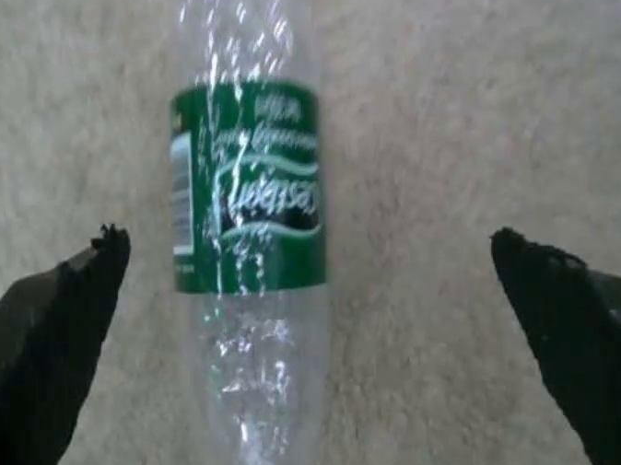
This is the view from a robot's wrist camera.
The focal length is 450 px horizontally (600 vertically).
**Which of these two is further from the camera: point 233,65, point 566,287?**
point 233,65

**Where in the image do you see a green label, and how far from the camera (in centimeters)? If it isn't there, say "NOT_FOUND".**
247,218, 14.0 cm

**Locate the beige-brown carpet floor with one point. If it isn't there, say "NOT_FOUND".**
479,80

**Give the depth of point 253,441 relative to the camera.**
15.8 cm

